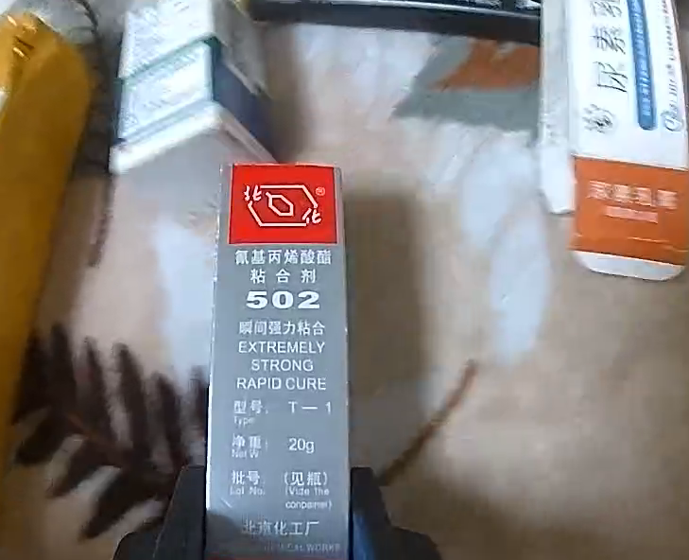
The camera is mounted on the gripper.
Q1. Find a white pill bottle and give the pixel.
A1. no white pill bottle in this image

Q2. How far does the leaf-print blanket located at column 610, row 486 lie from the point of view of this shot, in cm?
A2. 11.2

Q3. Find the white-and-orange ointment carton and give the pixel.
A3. column 610, row 61

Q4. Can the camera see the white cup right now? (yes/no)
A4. no

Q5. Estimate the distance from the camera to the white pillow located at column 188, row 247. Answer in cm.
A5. no white pillow in view

